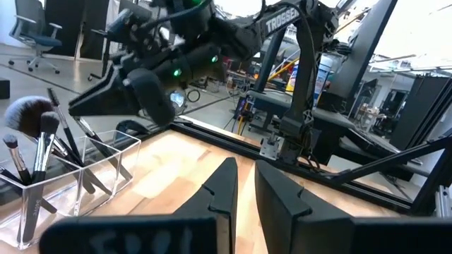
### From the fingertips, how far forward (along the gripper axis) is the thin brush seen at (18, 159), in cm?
11.2 centimeters.

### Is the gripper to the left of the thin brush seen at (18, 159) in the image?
No.

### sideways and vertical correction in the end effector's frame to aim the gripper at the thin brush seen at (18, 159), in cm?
22.8 centimeters to the left, then 5.4 centimeters down.

